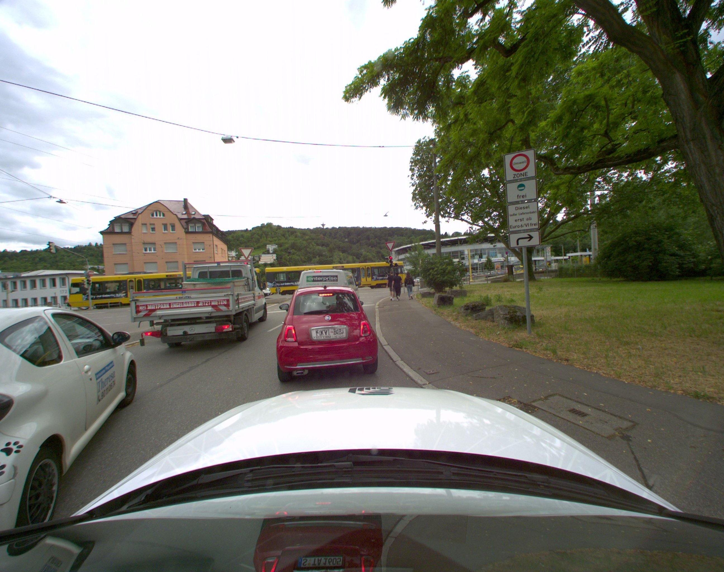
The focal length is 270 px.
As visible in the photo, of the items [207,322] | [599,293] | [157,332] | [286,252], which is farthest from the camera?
[286,252]

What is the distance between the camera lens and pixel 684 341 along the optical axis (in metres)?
4.52

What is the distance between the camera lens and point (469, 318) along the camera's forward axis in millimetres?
8316

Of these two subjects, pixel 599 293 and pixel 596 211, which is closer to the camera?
pixel 599 293

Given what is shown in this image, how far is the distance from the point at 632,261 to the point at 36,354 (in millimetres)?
27122

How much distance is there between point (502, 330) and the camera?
6359mm

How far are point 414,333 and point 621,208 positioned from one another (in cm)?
2288

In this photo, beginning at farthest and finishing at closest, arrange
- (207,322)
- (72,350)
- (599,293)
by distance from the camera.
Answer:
(599,293) → (207,322) → (72,350)

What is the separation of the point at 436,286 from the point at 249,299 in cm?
1327

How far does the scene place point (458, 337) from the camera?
638 centimetres

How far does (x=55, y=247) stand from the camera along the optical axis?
23339 mm

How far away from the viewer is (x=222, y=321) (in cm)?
713

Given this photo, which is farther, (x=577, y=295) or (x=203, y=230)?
(x=203, y=230)

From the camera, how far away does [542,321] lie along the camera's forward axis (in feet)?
22.9

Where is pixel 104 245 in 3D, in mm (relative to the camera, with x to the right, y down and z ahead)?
(-41449, -6146, 42773)

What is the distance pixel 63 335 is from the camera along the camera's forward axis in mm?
2289

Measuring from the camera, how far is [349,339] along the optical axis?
4212 mm

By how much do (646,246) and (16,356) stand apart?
27.2 meters

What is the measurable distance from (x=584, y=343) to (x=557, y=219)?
84.5 feet

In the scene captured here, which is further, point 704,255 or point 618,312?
point 704,255

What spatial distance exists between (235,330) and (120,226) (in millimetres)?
52897

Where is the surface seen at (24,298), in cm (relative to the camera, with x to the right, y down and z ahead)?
(-6300, 250, 4981)

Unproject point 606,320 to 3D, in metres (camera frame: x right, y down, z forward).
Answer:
(5.56, 0.83, 6.30)
